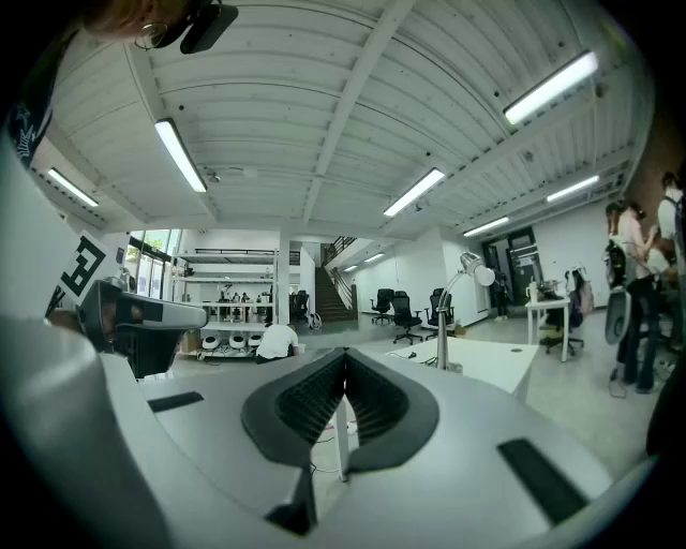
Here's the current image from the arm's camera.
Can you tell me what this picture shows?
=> A fisheye view from a gripper with dark textured fingers shows a white workshop or office with desks, office chairs, shelves, a staircase and several people.
Is the spot at [413, 245] more than 8 m from where the picture was taken? Yes or no?
=> No.
If I'm looking through this camera, how far away is the desk lamp at [442, 321] in metres? Digits only.
=> 0.51
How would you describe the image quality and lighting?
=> It is a wide fisheye view with dark corners, evenly lit by ceiling lights and somewhat soft in detail.
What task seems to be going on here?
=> No clear handling task is under way, as the gripper is not visibly holding anything while people stand or crouch around the room.
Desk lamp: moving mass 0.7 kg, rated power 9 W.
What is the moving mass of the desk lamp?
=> 0.7 kg
